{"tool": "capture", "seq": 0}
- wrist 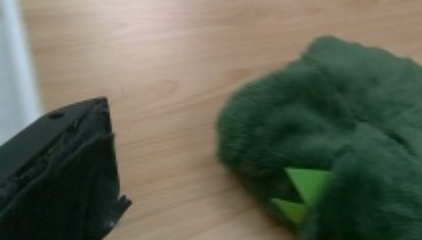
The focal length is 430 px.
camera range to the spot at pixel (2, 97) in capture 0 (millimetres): 252
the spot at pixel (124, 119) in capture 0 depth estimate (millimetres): 254
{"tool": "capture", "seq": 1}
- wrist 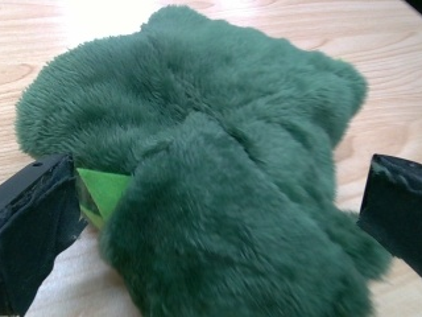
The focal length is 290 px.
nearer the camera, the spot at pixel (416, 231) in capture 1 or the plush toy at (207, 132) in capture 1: spot at pixel (416, 231) in capture 1
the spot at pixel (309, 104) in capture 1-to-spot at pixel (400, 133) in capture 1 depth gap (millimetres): 91
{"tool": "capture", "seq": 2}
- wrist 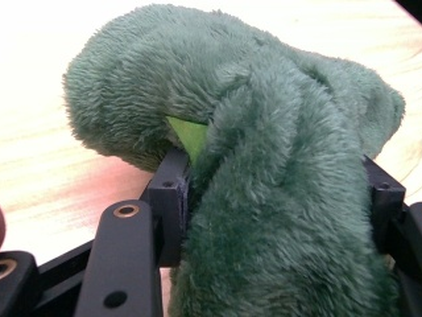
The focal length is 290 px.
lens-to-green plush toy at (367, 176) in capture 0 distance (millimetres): 180
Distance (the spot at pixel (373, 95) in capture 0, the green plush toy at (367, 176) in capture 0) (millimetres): 49
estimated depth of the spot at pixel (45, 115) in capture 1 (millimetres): 101
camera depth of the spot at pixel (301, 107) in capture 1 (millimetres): 114
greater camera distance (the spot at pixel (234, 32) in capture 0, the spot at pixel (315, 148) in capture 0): spot at pixel (234, 32) in capture 0
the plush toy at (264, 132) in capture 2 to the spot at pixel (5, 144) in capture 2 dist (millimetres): 145
